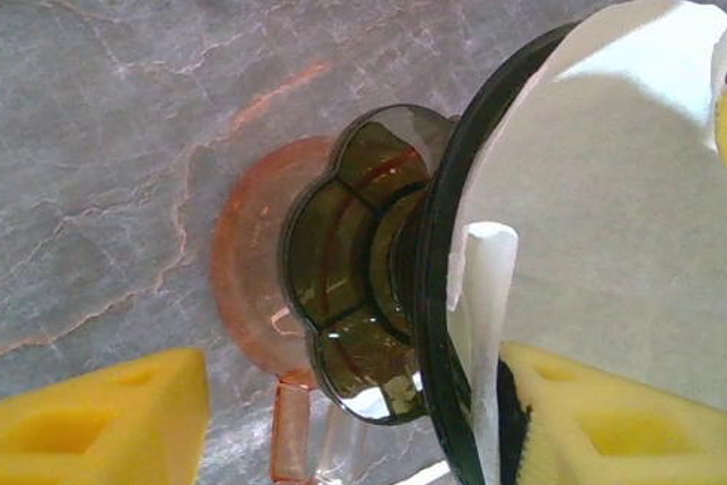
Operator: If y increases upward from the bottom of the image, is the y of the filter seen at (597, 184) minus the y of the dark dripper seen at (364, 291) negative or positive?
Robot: positive
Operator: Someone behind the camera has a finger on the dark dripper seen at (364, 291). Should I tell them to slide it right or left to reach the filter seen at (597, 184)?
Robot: right
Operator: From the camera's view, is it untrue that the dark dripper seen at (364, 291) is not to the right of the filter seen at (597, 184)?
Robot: no
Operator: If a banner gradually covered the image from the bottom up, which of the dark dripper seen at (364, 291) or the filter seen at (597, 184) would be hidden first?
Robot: the dark dripper
